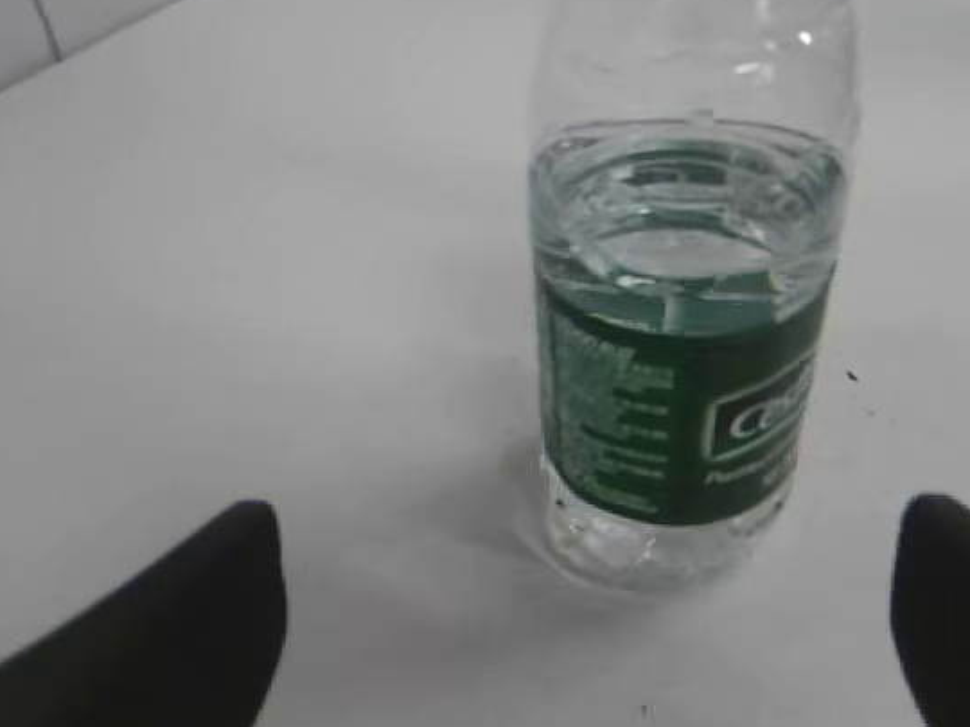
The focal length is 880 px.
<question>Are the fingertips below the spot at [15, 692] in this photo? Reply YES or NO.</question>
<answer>NO.</answer>
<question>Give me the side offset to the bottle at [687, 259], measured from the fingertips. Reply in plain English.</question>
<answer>Compared with the fingertips, the bottle at [687, 259] sits off to the side by 1.7 centimeters right.</answer>
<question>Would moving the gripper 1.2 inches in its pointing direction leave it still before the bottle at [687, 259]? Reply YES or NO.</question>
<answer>YES.</answer>
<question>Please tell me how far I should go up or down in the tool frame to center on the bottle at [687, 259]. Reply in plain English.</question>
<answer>The up/down move of the end effector in its own frame that lines it up with the bottle at [687, 259] is 2.8 centimeters up.</answer>
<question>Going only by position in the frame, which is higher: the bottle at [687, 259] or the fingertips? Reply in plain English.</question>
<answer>In the frame, the bottle at [687, 259] appears higher than the fingertips.</answer>
